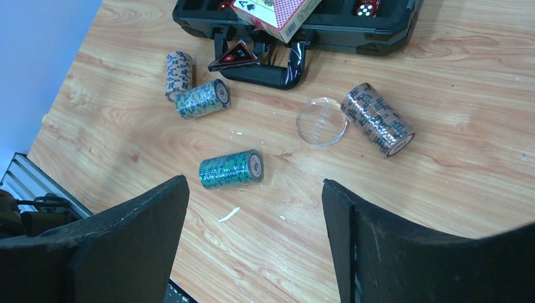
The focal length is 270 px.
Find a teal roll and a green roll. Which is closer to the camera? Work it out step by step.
Teal roll: pixel (202, 98), depth ≈ 35.7 cm
Green roll: pixel (231, 169), depth ≈ 30.6 cm
Compare the depths: 30.6 < 35.7
Answer: green roll
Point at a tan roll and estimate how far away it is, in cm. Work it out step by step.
Position in the image: (178, 74)
Opposite edges: (166, 76), (192, 76)
Size in pixels = 192 - 166 = 26 px
Physical size ≈ 3.8 cm
Depth = focal length × physical size / size in pixels = 270 × 3.8 / 26 = 39.5 cm
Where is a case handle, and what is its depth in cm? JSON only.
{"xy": [277, 74], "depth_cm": 32.9}
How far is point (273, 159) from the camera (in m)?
0.331
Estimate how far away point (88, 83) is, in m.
0.567
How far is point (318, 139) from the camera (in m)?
0.308
